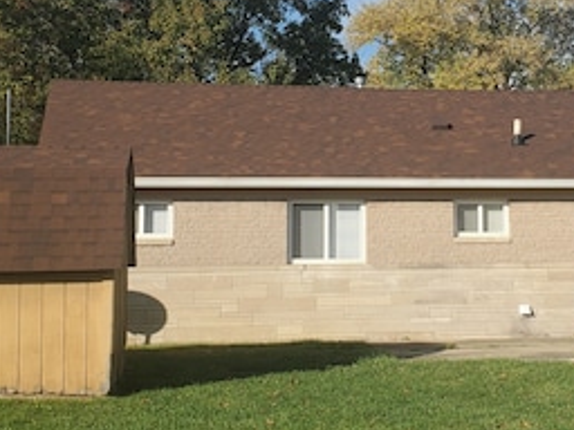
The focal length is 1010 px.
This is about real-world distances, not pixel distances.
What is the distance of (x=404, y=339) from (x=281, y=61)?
68.1 ft

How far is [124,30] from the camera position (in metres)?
35.0

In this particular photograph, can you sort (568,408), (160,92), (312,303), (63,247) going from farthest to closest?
(160,92)
(312,303)
(63,247)
(568,408)

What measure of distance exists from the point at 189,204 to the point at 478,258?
4891mm

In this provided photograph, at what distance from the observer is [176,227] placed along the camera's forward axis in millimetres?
16837

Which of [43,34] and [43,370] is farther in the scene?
[43,34]

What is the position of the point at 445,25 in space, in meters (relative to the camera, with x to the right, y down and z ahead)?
(6.70, -8.06, 42.28)

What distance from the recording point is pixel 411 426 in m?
8.02

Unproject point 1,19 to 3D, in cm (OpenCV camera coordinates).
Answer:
(-893, -621, 3339)

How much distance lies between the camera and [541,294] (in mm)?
16726

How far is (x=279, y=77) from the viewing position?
35544 millimetres

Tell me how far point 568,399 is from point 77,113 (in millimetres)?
12524

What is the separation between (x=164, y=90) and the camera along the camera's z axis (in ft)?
67.4

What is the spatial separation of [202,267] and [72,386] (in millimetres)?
6597

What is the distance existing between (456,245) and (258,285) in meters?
3.36

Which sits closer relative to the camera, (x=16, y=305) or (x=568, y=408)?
(x=568, y=408)

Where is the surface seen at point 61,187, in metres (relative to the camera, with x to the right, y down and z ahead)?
(-2.28, -0.29, 10.75)

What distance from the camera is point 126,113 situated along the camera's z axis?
19.3 metres

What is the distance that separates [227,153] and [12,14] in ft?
61.4

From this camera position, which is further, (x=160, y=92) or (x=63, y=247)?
(x=160, y=92)

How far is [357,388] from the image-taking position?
402 inches

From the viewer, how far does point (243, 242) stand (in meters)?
16.8

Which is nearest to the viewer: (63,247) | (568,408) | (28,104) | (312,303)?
(568,408)
